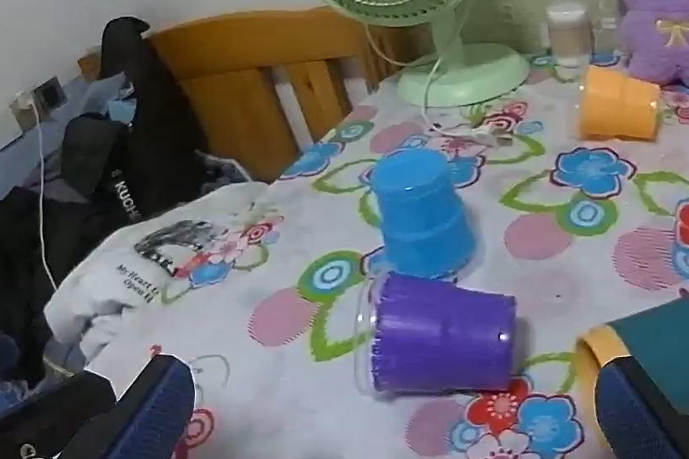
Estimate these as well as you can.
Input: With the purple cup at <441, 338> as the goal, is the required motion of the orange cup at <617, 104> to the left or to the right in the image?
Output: Left
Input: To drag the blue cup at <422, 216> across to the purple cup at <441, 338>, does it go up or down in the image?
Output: Down
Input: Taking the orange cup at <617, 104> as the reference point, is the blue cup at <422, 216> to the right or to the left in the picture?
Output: Left
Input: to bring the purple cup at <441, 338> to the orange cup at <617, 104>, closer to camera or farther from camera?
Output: Farther
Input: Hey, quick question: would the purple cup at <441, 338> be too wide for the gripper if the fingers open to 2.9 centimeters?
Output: Yes
